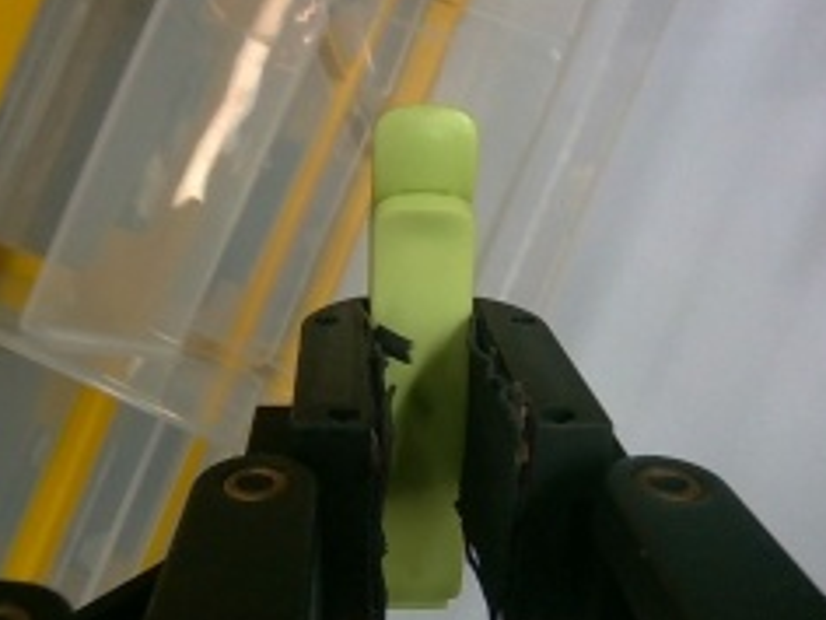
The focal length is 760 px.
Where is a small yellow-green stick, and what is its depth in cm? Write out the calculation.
Pixel: (421, 267)
Edge pixels: (407, 608), (428, 107)
Apparent span = sqrt((428 - 407)**2 + (608 - 107)**2) = 501 px
Physical span ~ 5.9 cm
Depth = focal length * physical span / apparent span = 760 * 5.9 / 501 = 9.0 cm
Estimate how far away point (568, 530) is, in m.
0.076
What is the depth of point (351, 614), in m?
0.079
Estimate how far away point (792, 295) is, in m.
0.382
